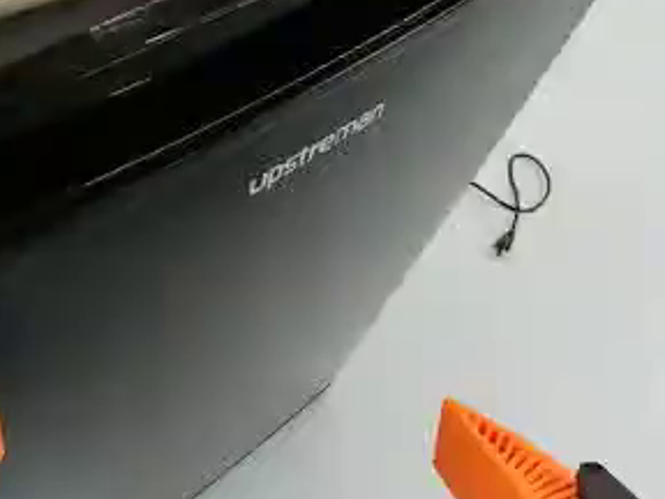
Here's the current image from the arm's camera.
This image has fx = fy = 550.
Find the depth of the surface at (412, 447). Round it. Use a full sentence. In this image, the depth of the surface at (412, 447) is roughly 0.93 m.
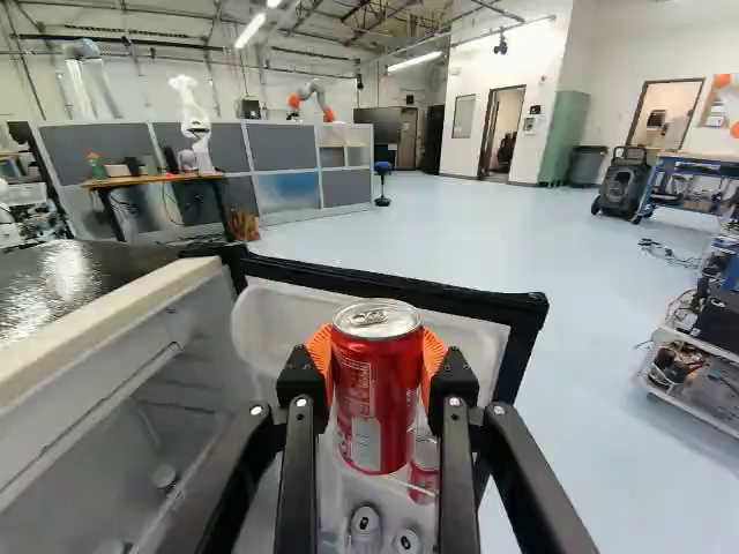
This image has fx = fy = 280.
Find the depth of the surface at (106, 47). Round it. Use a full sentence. In this image, the depth of the surface at (106, 47) is roughly 5.36 m.
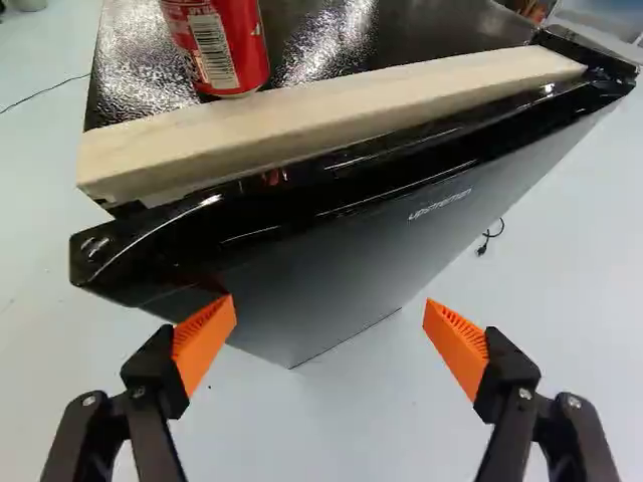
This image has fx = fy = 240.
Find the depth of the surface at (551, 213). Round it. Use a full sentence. In this image, the depth of the surface at (551, 213) is roughly 1.20 m.
